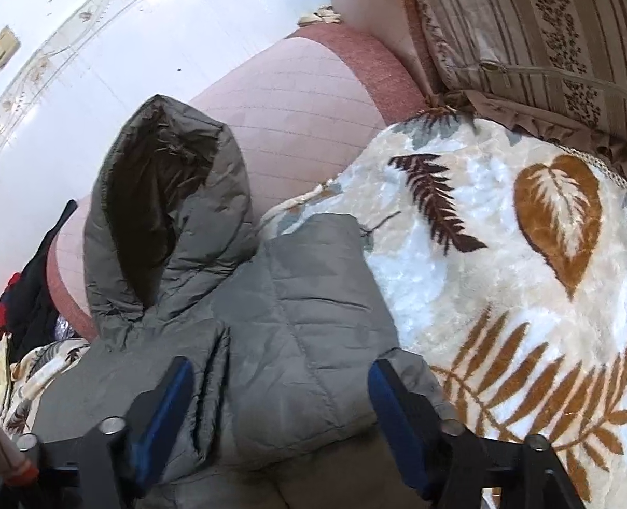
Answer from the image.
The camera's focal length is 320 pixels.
- The grey jacket at (284, 314) or the surface at (551, 340), farther from camera? Answer in a sentence.
- That's the grey jacket at (284, 314).
- Checking: how far is the surface at (115, 84) from my camera right now (inches)? Answer in a sentence.
- It's about 21.4 inches away.
- Straight-line distance, the surface at (372, 442) to the grey jacket at (284, 314) (inches)? Answer in a sentence.
- I'd say 4.3 inches.
- Who is nearer to the camera, the surface at (143, 445) or the surface at (374, 343)? Answer in a sentence.
- Pretty sure it's the surface at (143, 445).
- Depth to the surface at (372, 442), please. (in inches) Tell me briefly.
- Approximately 6.1 inches.
- For the log: distance between the surface at (551, 340) and the surface at (115, 84) (inches)? Answer in a sentence.
- My estimate is 32.9 inches.
- Is the surface at (283, 40) further away from the camera than the surface at (188, 482)? Reply YES or NO.
- YES
